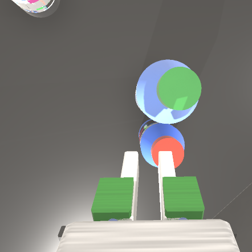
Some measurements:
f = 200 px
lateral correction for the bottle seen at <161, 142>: right
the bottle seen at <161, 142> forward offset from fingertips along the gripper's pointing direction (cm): 2.8
